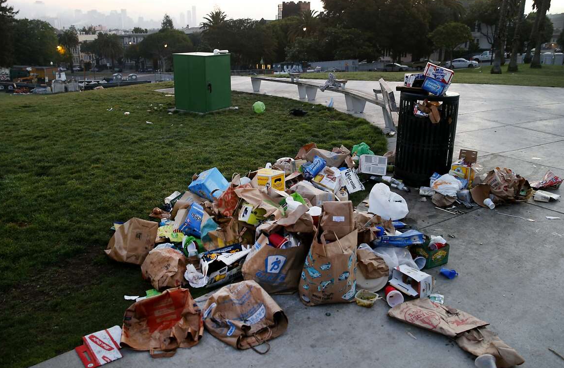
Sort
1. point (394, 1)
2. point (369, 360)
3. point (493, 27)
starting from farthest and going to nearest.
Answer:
point (493, 27)
point (394, 1)
point (369, 360)

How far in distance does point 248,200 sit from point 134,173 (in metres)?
2.72

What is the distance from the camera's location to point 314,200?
4.76 m

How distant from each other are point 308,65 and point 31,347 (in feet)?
128

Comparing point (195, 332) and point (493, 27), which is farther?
point (493, 27)

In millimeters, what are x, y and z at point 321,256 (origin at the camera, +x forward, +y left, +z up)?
(3287, -279, -519)

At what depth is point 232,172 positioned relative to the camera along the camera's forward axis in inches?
252

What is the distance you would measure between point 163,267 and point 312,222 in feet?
4.11

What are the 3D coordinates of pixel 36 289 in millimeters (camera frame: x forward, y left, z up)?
(3713, 1974, -853)

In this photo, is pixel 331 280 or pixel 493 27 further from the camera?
pixel 493 27

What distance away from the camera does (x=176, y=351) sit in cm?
292

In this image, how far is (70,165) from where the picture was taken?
6772 mm

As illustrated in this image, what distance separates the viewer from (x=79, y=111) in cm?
1121

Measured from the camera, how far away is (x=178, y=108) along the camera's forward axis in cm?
1083

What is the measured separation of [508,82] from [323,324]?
54.5ft

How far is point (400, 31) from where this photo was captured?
47.1m

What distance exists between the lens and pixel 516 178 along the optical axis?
5.33 meters

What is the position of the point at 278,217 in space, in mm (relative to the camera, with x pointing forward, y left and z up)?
(4010, 30, -292)

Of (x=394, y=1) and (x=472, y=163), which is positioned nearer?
(x=472, y=163)

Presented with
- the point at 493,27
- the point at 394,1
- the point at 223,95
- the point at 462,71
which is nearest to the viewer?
the point at 223,95

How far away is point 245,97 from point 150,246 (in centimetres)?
951

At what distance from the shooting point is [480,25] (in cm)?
6393

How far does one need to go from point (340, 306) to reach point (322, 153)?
2979 millimetres
